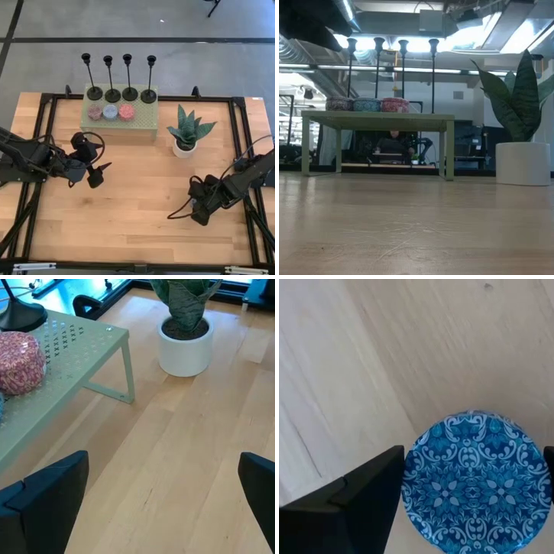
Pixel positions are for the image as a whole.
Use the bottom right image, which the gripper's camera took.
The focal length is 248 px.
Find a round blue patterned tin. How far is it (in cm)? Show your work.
Position in the image: (474, 481)
Opposite edges: (402, 482), (550, 482)
Apparent size = 550 - 402 = 148 px
Actual size ≈ 5.7 cm
Distance = focal length * actual size / apparent size = 248 * 5.7 / 148 = 9.6 cm
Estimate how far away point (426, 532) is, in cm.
9.9
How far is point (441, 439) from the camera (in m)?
0.096
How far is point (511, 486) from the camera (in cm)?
9.4
